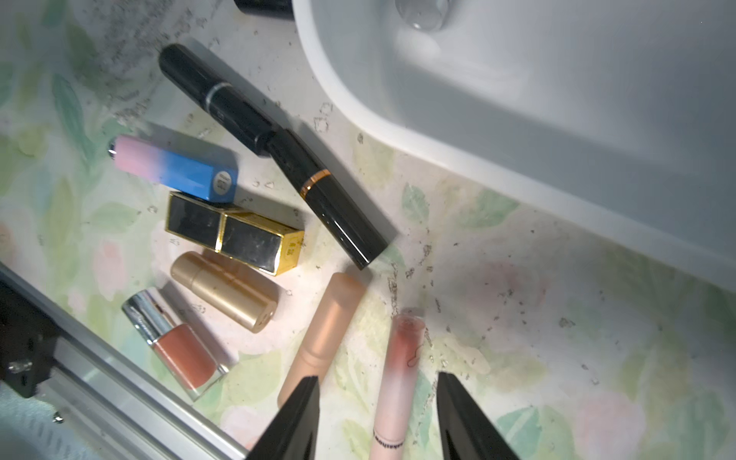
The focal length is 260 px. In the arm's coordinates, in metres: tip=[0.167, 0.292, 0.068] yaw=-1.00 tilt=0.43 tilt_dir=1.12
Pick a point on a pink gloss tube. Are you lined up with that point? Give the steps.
Pink gloss tube: at (398, 370)
Going straight down, the gripper lands at: (391, 331)
Error right in the picture ≈ 0.003 m
Error up in the picture ≈ -0.019 m
Picture right, in the arm's axes = (cos(yaw), sin(yaw)) = (cos(-1.00), sin(-1.00)) = (0.540, -0.841)
Picture up, in the arm's axes = (-sin(yaw), cos(yaw)) = (0.841, 0.540)
Move = error right * picture right + error up * picture up = 0.003 * (0.540, -0.841) + (-0.019) * (0.841, 0.540) = (-0.014, -0.013) m
Target = tip + move = (0.167, 0.292) + (-0.014, -0.013) = (0.153, 0.279) m
Length of the move = sqrt((-0.014)^2 + (-0.013)^2) = 0.019 m
Lined up (within 0.02 m)? 0.019 < 0.02, so yes
